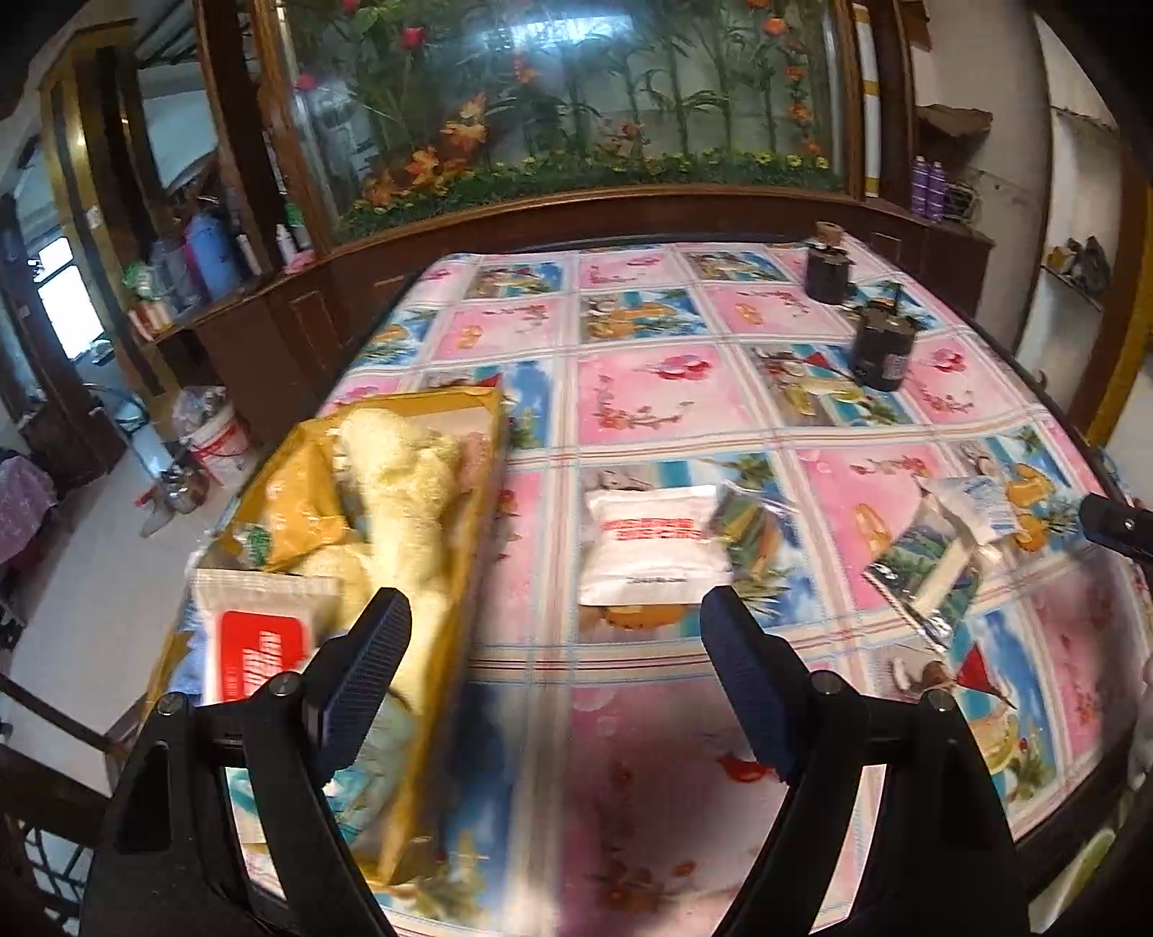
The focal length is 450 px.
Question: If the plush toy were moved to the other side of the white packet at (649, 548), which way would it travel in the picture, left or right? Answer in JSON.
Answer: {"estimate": "right"}

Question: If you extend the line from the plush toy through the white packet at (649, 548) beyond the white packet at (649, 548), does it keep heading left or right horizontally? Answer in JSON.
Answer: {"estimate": "right"}

